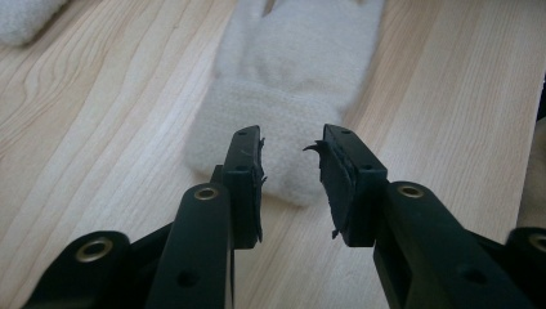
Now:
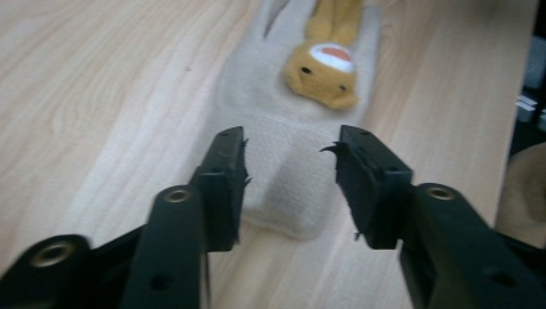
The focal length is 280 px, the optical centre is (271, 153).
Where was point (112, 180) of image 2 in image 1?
[91, 144]
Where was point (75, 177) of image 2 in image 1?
[50, 140]
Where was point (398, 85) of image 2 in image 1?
[409, 41]
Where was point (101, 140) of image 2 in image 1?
[79, 102]
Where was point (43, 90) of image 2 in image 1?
[15, 50]
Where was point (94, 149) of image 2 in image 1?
[72, 112]
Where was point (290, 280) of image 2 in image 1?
[288, 250]
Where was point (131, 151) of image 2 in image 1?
[112, 113]
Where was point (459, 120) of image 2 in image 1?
[479, 77]
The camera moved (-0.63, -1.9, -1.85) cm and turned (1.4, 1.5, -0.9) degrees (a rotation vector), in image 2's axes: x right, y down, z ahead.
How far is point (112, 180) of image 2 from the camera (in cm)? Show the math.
In image 1: (91, 144)
Lens distortion: small
With the camera's turn undone = (91, 144) rotated by (-1.4, -1.5, 0.9) degrees = (81, 148)
Disparity in y = 148 - 180 = -32 px
Pixels from centre = 148 - 153 = -5 px
Depth = (focal length * move down - pixels from centre * move ahead) / disparity = (280 * (-1.9) - (-5) * (-1.85)) / (-32) = (-532 - 9.25) / (-32) = -541.25 / (-32) = 16.9 cm
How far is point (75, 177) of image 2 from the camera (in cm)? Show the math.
In image 1: (50, 140)
Lens distortion: small
With the camera's turn undone = (50, 140) rotated by (-1.4, -1.5, 0.9) degrees = (38, 143)
Disparity in x = 38 - 75 = -37 px
Pixels from centre = 38 - 271 = -233 px
Depth = (focal length * move right - pixels from centre * move ahead) / disparity = (280 * (-0.63) - (-233) * (-1.85)) / (-37) = (-176.4 - 431.05) / (-37) = -607.45 / (-37) = 16.4 cm
